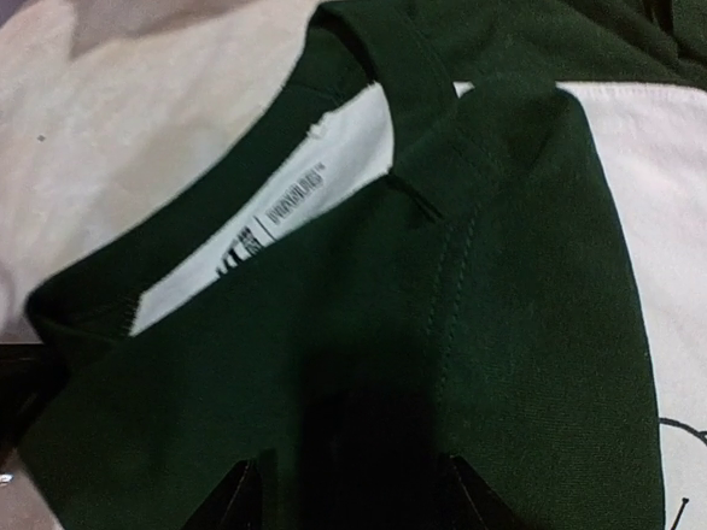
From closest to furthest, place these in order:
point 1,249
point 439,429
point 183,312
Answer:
point 439,429, point 183,312, point 1,249

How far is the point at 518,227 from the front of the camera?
11.4 cm

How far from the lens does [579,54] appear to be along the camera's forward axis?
0.420 ft

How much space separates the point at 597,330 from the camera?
10.3cm

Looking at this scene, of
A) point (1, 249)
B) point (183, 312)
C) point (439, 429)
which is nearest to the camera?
point (439, 429)

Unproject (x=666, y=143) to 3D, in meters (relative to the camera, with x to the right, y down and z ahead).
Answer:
(0.129, -0.050, 0.131)

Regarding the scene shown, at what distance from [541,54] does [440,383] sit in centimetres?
12.7

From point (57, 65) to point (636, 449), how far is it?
1.107 feet

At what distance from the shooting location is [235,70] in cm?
16.3

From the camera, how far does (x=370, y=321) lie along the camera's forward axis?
116mm

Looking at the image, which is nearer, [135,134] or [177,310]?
[177,310]

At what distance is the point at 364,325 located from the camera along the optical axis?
0.381ft

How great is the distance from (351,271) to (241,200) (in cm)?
4.9

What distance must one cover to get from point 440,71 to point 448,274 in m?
0.077

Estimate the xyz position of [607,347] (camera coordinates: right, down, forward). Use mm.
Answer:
(73, 24, 102)

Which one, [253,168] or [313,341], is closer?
[313,341]

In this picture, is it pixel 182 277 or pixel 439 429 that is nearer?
pixel 439 429

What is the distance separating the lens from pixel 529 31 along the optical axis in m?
0.136

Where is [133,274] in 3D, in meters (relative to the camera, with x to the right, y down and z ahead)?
(-0.082, 0.003, 0.139)

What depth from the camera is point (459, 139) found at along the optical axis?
0.125 metres

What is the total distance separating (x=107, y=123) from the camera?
0.167m

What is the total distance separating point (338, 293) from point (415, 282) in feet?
0.075

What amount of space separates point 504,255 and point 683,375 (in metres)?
0.084
